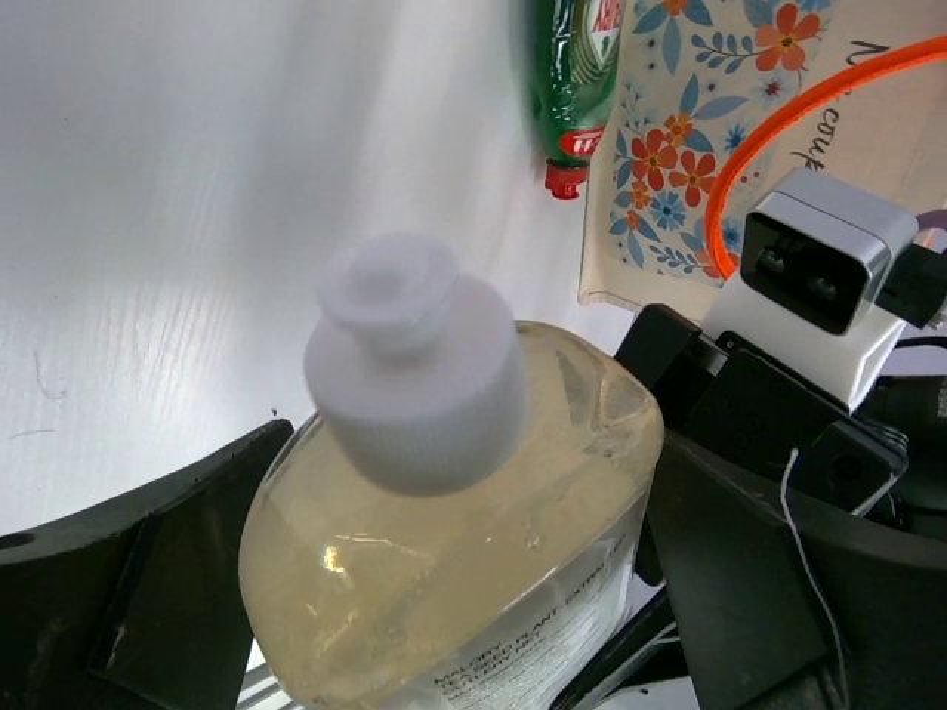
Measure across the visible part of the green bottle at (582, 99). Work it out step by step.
Actual size ≈ 5.7 cm
Opposite edges: (531, 98), (612, 100)
Size in the image = sqrt((612 - 531)^2 + (100 - 98)^2) = 81 px
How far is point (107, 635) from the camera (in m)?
0.072
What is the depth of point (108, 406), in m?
0.239
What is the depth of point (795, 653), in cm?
7.6
